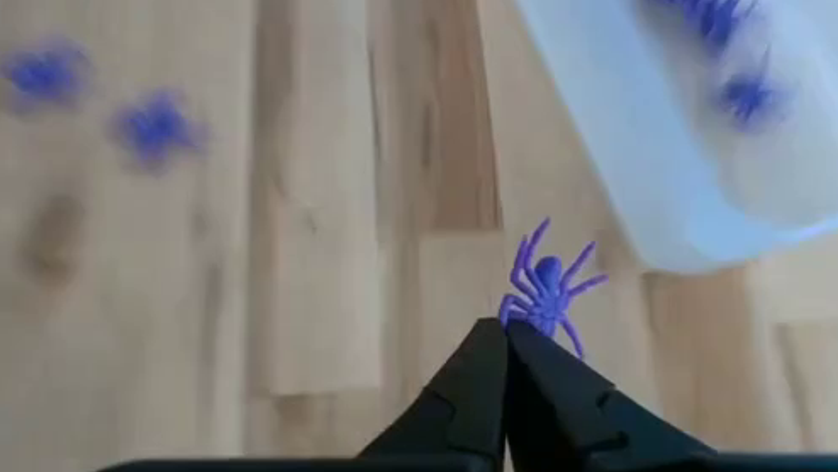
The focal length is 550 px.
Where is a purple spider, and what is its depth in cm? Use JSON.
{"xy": [44, 70], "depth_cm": 20.0}
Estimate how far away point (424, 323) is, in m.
0.18
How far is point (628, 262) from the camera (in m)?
0.19
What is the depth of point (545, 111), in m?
0.20
